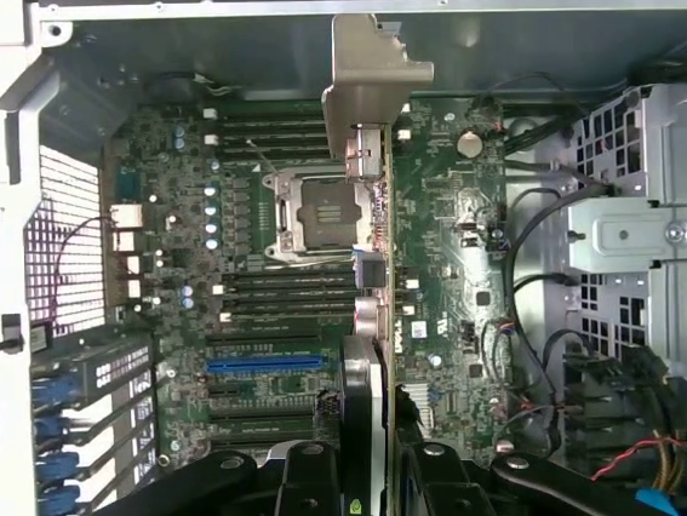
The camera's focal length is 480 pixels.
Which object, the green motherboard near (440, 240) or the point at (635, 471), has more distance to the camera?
My answer is the green motherboard near (440, 240).

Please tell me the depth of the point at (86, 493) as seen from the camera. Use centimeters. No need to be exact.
Its depth is about 27 cm.

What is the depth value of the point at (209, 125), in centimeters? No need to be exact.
37 cm or so.

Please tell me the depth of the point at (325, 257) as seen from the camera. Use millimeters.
The point at (325, 257) sits about 377 mm away.

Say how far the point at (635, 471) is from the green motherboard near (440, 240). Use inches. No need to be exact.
Best guess: 8 in.

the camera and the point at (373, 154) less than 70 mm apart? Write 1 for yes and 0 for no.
0

